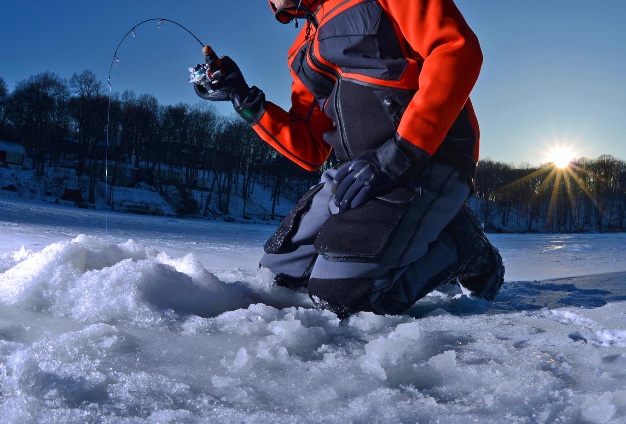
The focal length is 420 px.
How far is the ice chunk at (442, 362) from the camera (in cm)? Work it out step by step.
Endpoints: (428, 362), (456, 362)
True span ≈ 5.6 cm
Span in the image = 456 - 428 = 28 px
Depth = focal length · true span / span in the image = 420 · 5.6 / 28 = 84.0 cm
